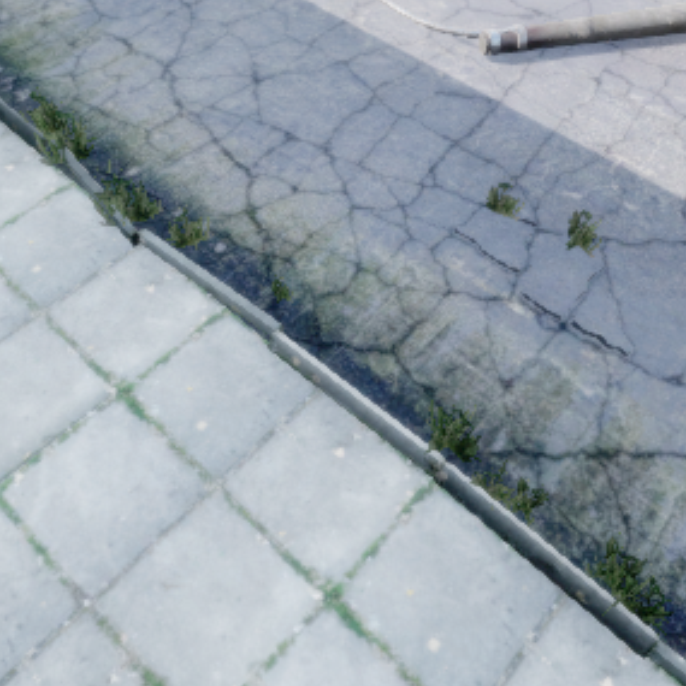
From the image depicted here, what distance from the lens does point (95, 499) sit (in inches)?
198

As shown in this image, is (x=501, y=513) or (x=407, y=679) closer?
(x=407, y=679)

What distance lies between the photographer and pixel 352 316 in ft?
19.2

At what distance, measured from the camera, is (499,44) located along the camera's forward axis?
292 inches

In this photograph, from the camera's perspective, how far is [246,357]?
18.5ft

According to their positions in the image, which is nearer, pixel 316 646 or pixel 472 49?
pixel 316 646

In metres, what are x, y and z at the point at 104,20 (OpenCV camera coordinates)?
(-2.58, -3.51, 7.95)

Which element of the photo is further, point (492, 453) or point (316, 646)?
point (492, 453)

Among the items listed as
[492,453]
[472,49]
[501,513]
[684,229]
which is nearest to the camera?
[501,513]

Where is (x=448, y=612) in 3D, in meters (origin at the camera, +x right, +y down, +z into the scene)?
(0.61, 1.53, 4.69)

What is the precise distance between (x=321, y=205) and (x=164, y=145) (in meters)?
1.63

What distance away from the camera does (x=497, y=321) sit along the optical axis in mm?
5831

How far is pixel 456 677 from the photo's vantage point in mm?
4506

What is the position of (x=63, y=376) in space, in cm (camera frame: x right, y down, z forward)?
(-199, 21, 551)

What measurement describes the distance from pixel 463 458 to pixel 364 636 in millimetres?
1265

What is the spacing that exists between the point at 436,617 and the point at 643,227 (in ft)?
11.9

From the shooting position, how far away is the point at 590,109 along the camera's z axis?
7206 mm

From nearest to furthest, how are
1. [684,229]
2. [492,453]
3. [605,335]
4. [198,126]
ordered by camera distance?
[492,453]
[605,335]
[684,229]
[198,126]

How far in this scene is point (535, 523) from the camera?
4.99 meters

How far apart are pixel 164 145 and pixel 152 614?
13.3 ft

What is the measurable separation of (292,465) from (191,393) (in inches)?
35.6

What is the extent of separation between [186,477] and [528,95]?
16.0 ft

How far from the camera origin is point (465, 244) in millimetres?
6249
